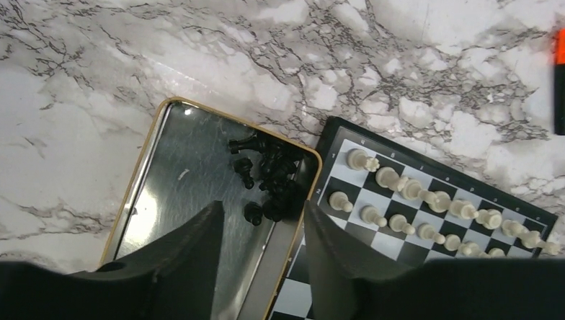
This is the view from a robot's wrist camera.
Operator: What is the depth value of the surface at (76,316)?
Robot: 3.8 centimeters
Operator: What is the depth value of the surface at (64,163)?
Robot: 22.5 centimeters
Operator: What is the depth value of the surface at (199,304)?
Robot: 8.7 centimeters
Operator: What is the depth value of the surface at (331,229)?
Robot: 10.5 centimeters
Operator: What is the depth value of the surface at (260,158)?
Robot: 25.7 centimeters
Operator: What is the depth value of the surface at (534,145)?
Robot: 32.7 centimeters
